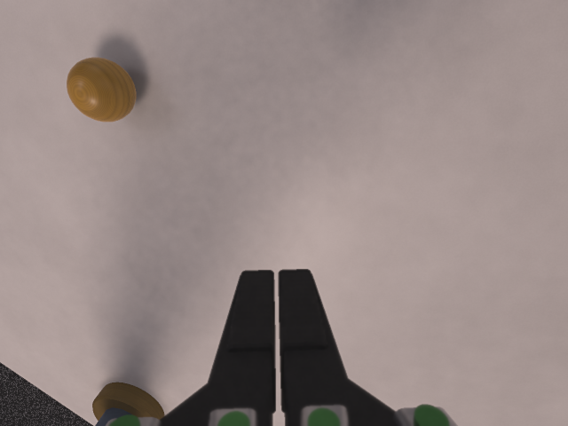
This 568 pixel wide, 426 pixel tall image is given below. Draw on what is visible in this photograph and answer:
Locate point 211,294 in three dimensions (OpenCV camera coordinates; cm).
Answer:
(-6.8, 7.6, 29.8)

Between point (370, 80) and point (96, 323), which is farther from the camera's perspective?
point (96, 323)

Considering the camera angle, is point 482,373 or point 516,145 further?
point 482,373

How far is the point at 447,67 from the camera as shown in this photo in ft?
0.595

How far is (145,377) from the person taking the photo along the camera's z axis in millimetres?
380

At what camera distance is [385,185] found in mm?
219

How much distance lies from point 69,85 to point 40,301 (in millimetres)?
281

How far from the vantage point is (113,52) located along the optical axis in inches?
8.56

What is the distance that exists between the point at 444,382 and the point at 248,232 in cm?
22.3

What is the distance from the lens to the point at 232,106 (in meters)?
0.216

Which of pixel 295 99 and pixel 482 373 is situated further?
pixel 482 373

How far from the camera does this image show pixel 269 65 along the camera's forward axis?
200 millimetres

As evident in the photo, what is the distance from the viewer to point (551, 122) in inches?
7.19

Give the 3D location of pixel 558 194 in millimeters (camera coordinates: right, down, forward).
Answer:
(172, -11, 199)

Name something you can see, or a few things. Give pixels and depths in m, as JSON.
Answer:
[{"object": "ball", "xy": [101, 90], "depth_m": 0.193}]

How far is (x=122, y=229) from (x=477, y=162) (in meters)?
0.284

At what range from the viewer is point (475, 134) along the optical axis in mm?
193

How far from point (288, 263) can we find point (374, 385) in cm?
15.6
